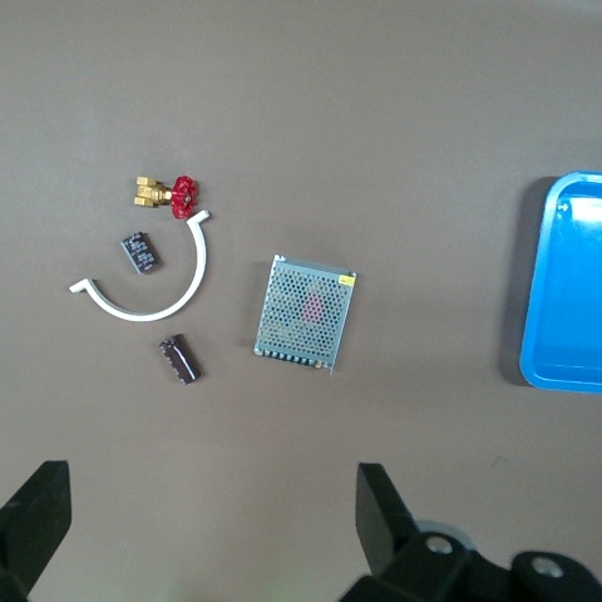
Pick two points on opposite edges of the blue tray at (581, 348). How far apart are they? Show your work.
True size ≈ 26.5 cm
Opposite edges: (580, 172), (580, 391)
Size in pixels = 391 - 172 = 219 px
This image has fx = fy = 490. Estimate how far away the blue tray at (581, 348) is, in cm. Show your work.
Distance = focal length · true size / size in pixels = 490 · 26.5 / 219 = 59.3 cm
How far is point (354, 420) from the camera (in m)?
0.646
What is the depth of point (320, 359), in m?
0.602
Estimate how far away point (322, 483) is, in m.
0.661
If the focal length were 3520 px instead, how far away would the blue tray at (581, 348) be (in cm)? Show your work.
Distance = focal length · true size / size in pixels = 3520 · 26.5 / 219 = 425.9 cm
